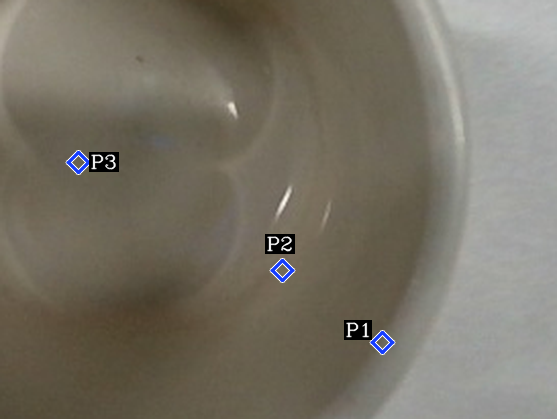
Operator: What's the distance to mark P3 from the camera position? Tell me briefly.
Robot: Mark P3 sits 16.7 cm from the camera.
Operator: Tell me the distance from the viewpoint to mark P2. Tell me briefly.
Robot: From where the picture was taken, mark P2 is about 17.3 cm away.
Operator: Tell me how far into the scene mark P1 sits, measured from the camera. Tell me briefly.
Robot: Mark P1 is at a depth of 18.2 cm.
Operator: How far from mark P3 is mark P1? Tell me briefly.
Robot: distance from mark P1 to mark P3 is roughly 7.8 cm
